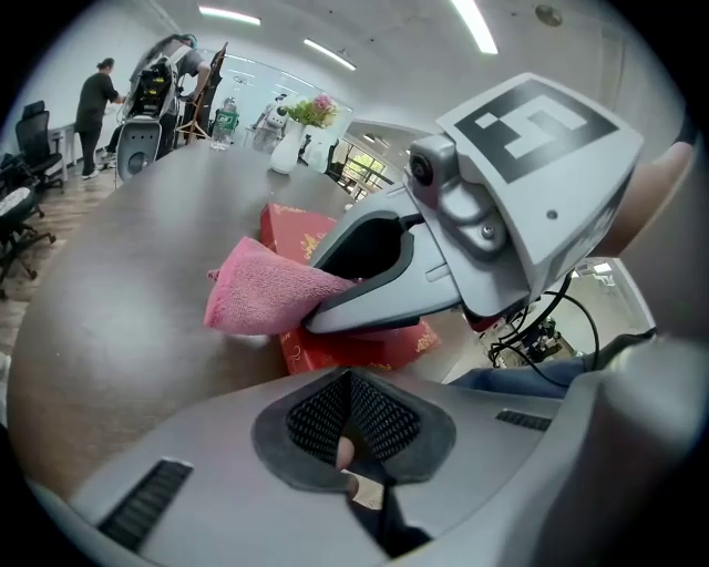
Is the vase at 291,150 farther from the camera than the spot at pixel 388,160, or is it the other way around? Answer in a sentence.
The spot at pixel 388,160 sits farther back.
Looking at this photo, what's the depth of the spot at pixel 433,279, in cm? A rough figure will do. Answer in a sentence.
The depth is 9 centimeters.
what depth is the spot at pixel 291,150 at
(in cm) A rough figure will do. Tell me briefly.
Depth: 52 centimeters.
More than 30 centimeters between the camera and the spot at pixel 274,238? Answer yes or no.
no
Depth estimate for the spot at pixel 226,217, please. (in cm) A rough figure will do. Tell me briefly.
Roughly 23 centimeters from the viewpoint.
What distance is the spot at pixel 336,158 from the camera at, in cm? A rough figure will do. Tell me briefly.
Around 259 centimeters.
